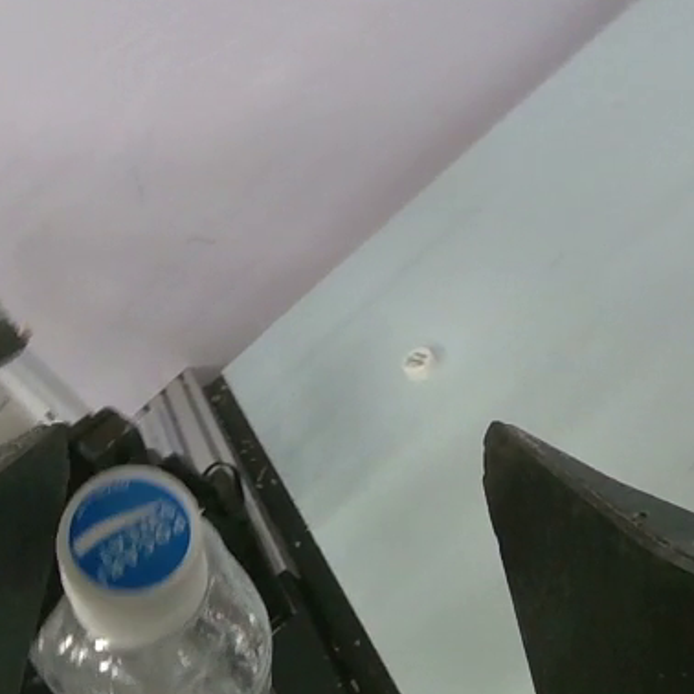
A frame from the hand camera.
[request] Is the white cap seen at <131, 551> on the gripper's right or left side?
[reply] left
[request] Measure the sideways offset of the labelled bottle from the jaws. Answer in inches.
[reply] left 1.2
